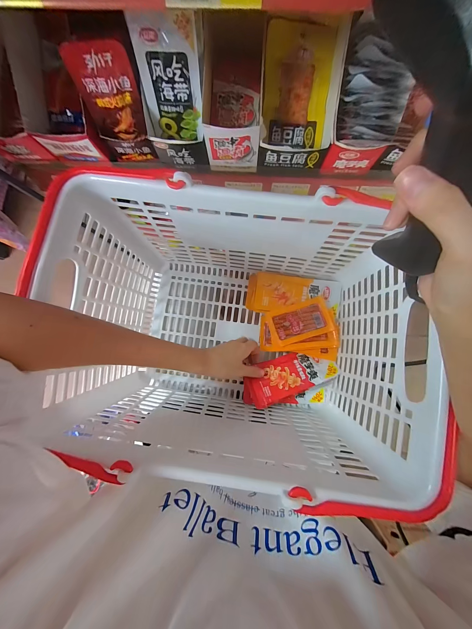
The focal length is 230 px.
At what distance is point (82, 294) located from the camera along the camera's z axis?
0.305m

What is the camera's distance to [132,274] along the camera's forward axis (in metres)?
0.398

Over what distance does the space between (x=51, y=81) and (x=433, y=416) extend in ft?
2.022

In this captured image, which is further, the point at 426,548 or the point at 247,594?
the point at 426,548

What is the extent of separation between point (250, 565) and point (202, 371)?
19.3 centimetres

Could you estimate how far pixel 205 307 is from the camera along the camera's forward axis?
1.513 ft

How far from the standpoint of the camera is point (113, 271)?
13.91 inches

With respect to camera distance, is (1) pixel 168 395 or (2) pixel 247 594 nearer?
(2) pixel 247 594

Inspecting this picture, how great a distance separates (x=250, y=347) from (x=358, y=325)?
0.177 meters

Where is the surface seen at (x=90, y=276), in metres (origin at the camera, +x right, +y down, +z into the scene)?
(-0.196, -0.051, 0.312)

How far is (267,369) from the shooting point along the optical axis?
0.410 metres

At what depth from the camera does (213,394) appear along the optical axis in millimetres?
434

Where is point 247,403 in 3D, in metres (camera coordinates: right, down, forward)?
(0.021, 0.159, 0.412)

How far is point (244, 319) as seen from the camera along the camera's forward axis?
0.457 m

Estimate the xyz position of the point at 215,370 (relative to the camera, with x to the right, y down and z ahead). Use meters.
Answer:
(-0.029, 0.079, 0.329)

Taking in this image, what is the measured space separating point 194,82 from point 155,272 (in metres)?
0.290

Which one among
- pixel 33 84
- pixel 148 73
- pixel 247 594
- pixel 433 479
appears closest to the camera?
pixel 247 594

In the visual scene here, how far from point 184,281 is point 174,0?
353 mm

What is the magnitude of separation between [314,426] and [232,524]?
17.1 cm

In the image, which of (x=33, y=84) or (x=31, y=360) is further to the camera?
(x=33, y=84)

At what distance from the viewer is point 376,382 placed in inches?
12.25

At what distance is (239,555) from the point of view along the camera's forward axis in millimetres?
214

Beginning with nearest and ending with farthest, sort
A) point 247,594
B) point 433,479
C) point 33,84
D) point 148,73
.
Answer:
point 247,594 → point 433,479 → point 148,73 → point 33,84
